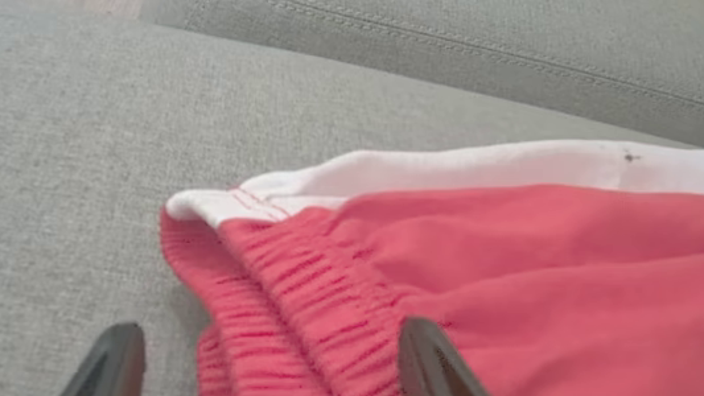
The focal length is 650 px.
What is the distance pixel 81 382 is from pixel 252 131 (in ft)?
0.461

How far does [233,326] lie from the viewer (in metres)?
0.116

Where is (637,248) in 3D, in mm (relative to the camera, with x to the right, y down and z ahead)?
(68, 13, 163)

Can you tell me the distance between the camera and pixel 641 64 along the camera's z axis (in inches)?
19.88

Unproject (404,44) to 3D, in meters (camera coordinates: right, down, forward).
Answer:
(0.034, -0.101, 0.457)

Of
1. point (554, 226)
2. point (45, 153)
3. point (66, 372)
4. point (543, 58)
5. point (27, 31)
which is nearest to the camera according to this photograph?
point (66, 372)

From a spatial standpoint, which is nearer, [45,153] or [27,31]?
[45,153]

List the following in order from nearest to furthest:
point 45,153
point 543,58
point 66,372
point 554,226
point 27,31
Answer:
point 66,372 → point 554,226 → point 45,153 → point 27,31 → point 543,58

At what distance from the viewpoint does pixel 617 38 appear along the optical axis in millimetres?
509

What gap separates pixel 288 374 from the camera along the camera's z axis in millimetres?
109

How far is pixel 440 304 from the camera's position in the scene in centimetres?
12.4

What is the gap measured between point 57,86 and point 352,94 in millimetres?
112

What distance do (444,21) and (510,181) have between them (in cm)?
30.9

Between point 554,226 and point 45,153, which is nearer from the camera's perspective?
point 554,226

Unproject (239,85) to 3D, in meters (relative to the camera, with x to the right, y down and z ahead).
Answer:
(-0.042, -0.042, 0.244)

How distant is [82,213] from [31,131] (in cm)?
4.1

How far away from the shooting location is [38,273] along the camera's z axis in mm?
140

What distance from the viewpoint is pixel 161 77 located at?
23.3cm

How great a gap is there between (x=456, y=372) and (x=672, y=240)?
0.098m

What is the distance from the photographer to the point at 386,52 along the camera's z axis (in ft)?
1.491

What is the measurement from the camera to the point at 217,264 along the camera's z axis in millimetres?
132

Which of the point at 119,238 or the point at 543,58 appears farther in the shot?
the point at 543,58

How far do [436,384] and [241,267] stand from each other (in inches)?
2.14
